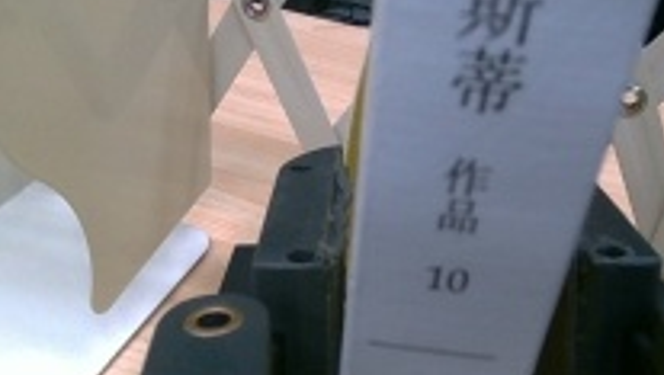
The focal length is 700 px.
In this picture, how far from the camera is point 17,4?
Approx. 0.157 metres
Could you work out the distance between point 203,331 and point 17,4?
Approx. 0.118 metres
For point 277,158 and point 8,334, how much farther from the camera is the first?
Approx. 0.087 metres
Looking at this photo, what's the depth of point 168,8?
Approx. 0.207 metres
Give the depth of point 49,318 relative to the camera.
Approx. 0.233 metres
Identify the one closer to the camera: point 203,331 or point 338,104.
Point 203,331
